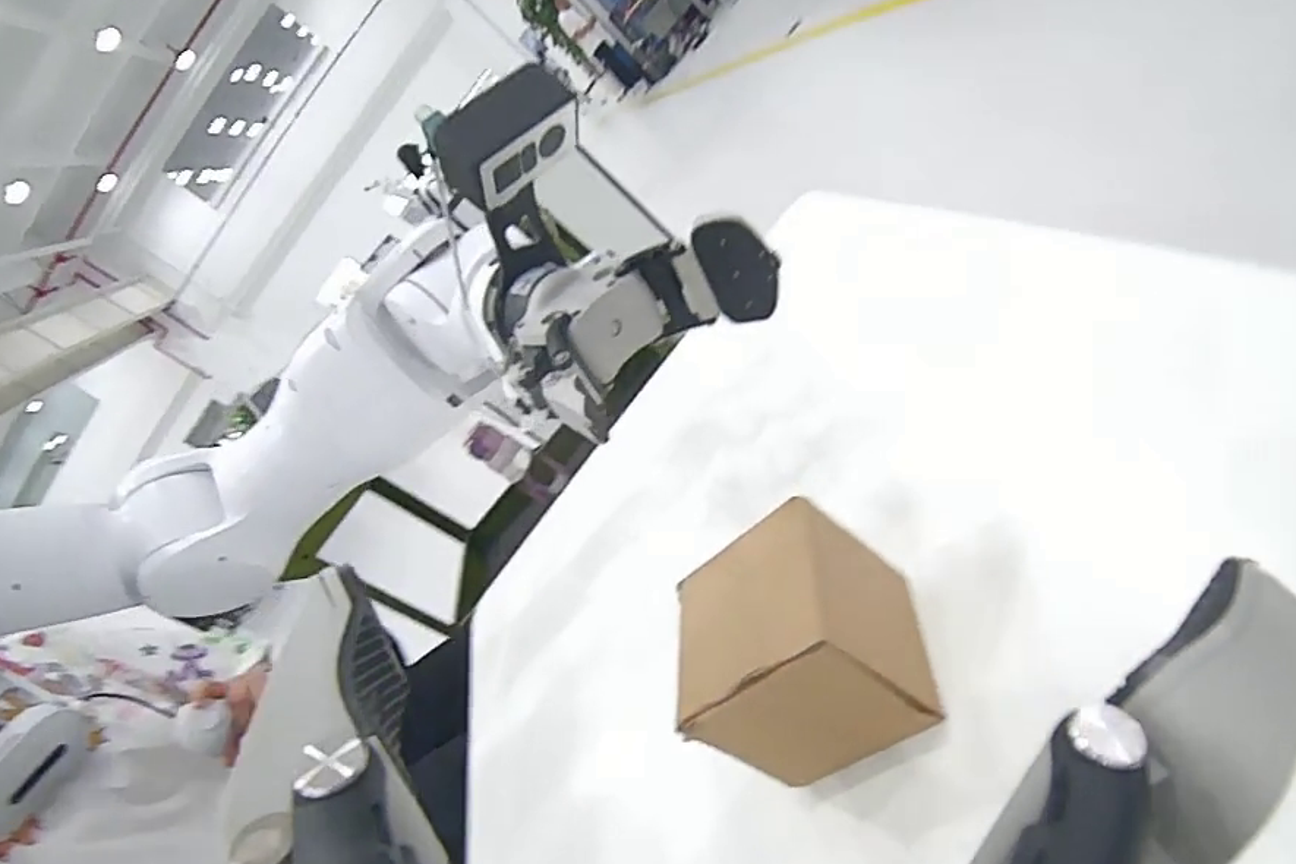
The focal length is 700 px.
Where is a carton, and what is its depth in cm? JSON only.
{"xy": [804, 649], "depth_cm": 25.8}
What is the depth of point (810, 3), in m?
3.038
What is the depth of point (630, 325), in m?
0.377
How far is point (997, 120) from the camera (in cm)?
170.7
